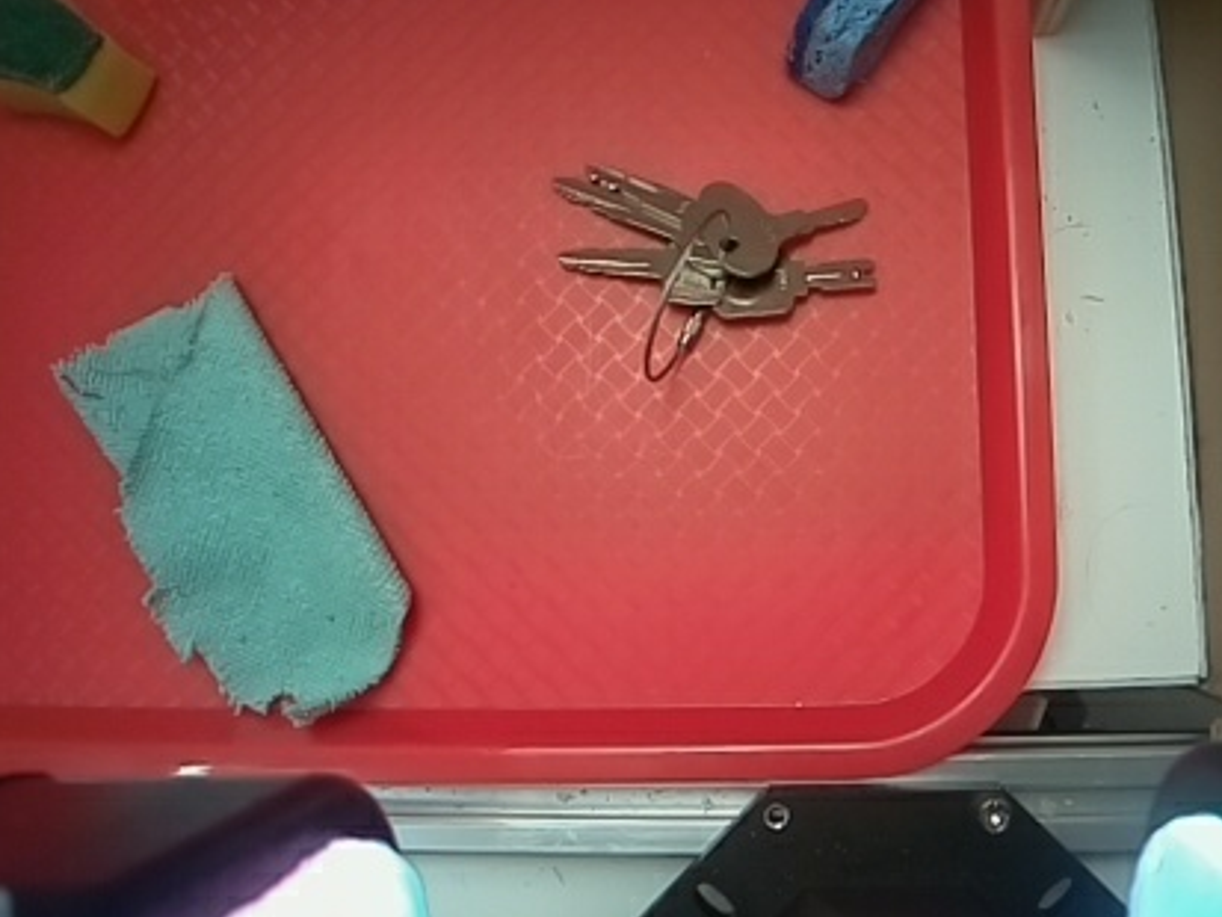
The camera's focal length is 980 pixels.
Input: Please report the distance between the lens and the red tray at (x=1016, y=442). I need it in centimetres.
Output: 27.8
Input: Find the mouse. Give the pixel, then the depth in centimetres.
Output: Mouse not visible
